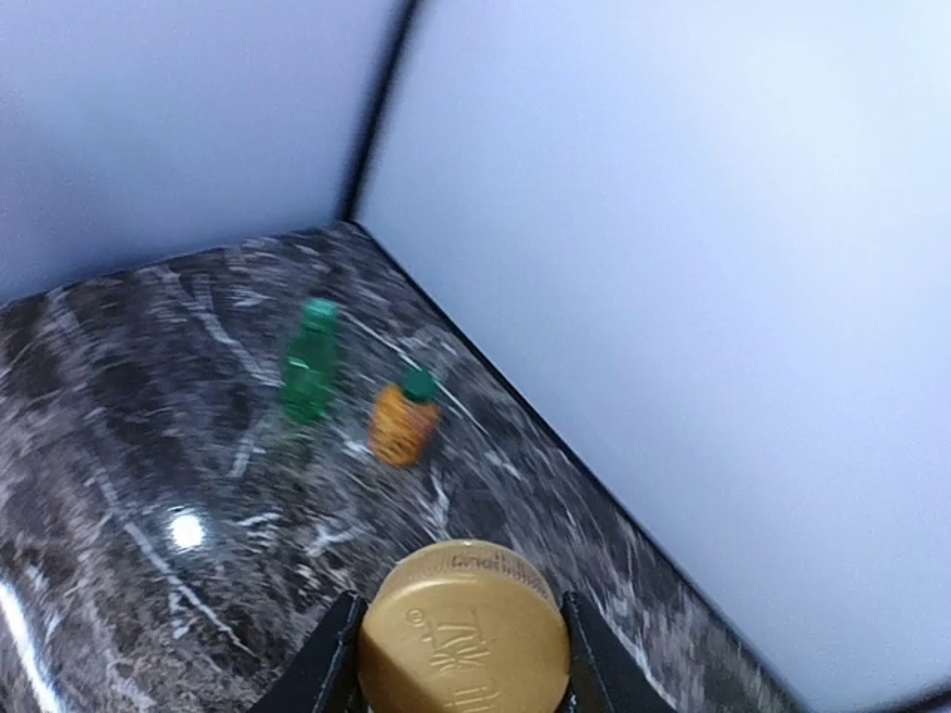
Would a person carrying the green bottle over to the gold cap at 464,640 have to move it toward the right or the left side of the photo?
Right.
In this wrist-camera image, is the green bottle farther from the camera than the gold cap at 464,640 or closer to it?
Farther.
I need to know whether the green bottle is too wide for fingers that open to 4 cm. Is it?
Yes.
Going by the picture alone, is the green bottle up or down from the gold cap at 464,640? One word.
Up.
